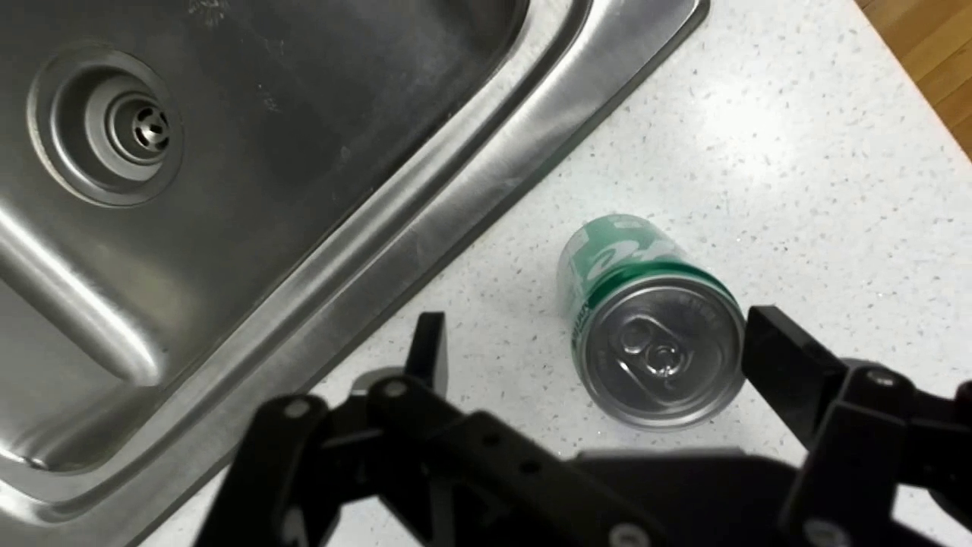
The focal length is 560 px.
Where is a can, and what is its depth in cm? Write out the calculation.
Location: (653, 312)
Endpoints: (570, 340), (733, 299)
Apparent size = √((733 − 570)² + (340 − 299)²) = 168 px
Real size ≈ 5.7 cm
Depth = focal length × real size ÷ apparent size = 560 × 5.7 ÷ 168 = 19.0 cm
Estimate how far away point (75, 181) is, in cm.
42.1
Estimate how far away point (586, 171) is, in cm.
27.2
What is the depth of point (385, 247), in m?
0.278
